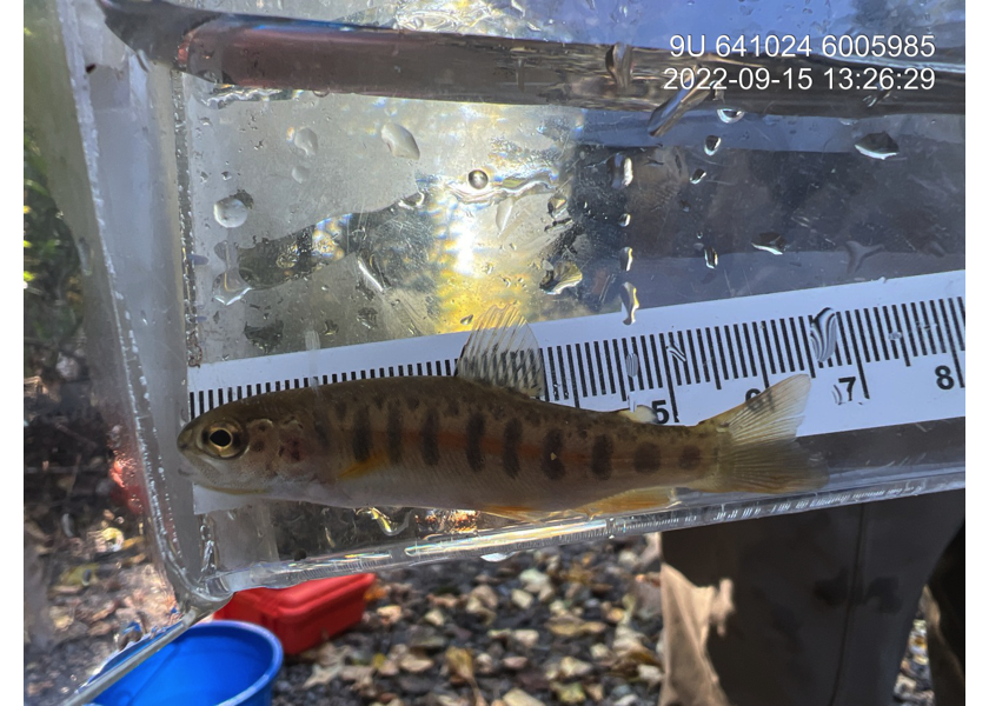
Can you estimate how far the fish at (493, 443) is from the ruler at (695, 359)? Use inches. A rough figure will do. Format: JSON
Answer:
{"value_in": 1}
